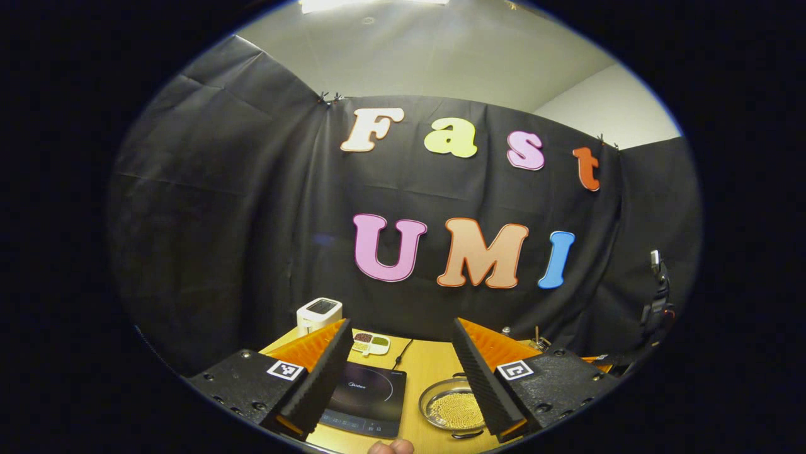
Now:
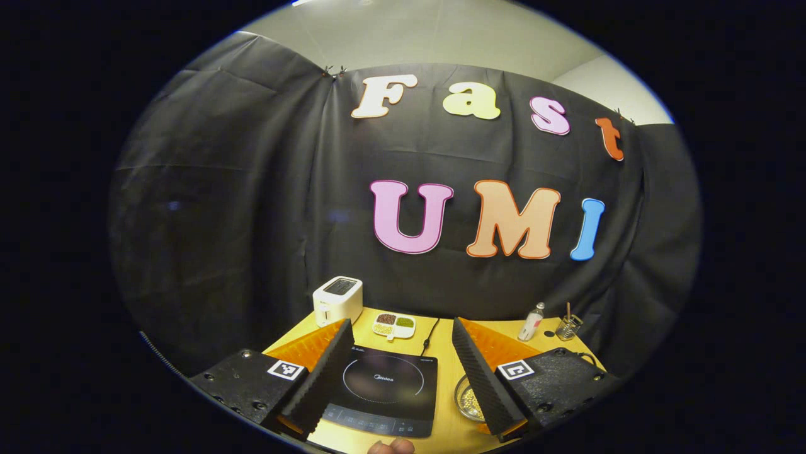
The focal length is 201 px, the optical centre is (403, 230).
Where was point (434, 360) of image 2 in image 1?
[404, 374]
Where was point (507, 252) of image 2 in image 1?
[475, 282]
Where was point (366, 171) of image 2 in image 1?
[351, 203]
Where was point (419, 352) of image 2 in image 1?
[391, 366]
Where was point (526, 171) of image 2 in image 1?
[496, 207]
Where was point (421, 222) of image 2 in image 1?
[397, 254]
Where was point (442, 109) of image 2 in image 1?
[423, 146]
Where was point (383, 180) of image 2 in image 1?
[364, 213]
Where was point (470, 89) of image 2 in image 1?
[451, 125]
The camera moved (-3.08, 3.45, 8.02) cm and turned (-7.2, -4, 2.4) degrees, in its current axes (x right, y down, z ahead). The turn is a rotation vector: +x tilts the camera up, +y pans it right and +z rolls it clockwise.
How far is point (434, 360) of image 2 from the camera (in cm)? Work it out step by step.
In image 1: (404, 374)
Lens distortion: too large to triangulate
Depth: about 44.6 cm
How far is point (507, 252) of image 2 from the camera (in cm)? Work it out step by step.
In image 1: (475, 282)
Lens distortion: too large to triangulate
Depth: about 64.1 cm
